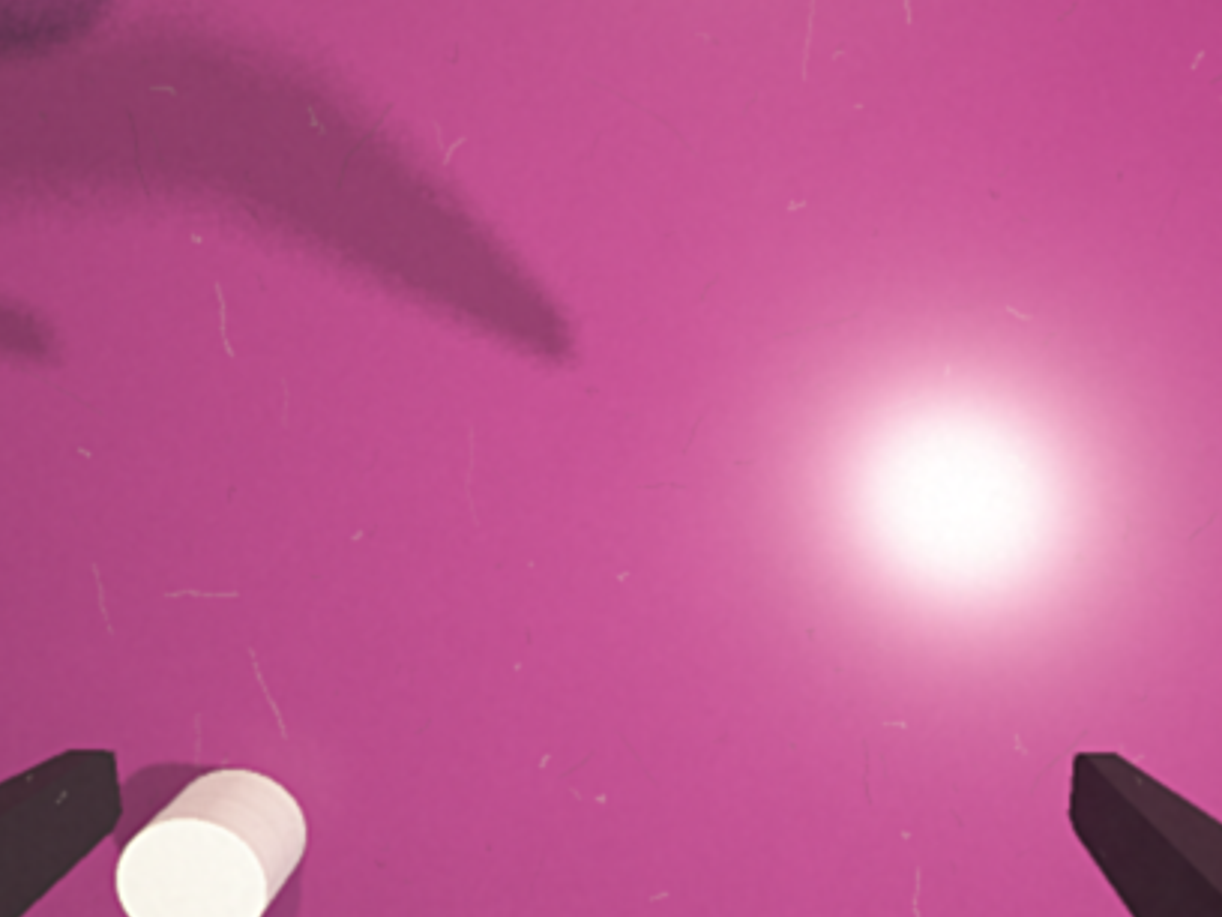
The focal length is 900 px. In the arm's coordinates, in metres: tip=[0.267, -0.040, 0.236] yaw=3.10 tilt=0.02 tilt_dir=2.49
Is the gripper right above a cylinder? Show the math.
Cylinder: at (211, 861)
Going straight down, the gripper lands at: (648, 497)
Offset right in the image: about -0.111 m
Offset up in the image: about -0.091 m
Image right, in the arm's axes = (cos(yaw), sin(yaw)) = (cos(3.10), sin(3.10)) = (-0.999, 0.042)
Image up, in the arm's axes = (-sin(yaw), cos(yaw)) = (-0.042, -0.999)
Move = offset right * image right + offset up * image up = -0.111 * (-0.999, 0.042) + (-0.091) * (-0.042, -0.999) = (0.115, 0.086) m
New position = tip + move = (0.267, -0.040) + (0.115, 0.086) = (0.382, 0.046) m
Length of the move = sqrt(0.115^2 + 0.086^2) = 0.144 m
Lined up (within 0.02 m)? 0.144 >= 0.02, so no
